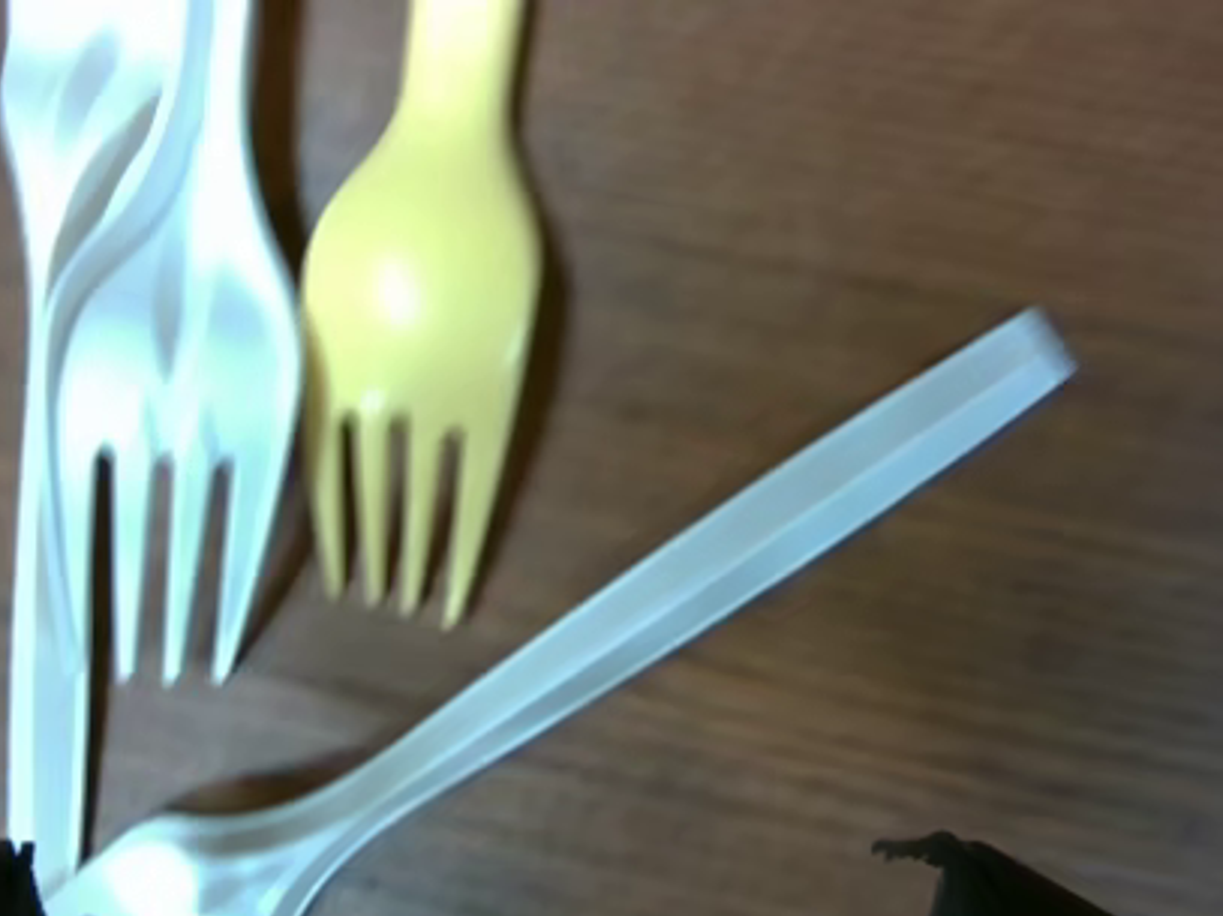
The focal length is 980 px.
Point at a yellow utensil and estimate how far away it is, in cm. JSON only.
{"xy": [422, 253], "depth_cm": 10.6}
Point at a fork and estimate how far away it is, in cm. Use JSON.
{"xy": [181, 905], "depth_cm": 13.1}
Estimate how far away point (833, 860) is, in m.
0.120
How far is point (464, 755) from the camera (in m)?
0.125
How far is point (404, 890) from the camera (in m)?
0.130
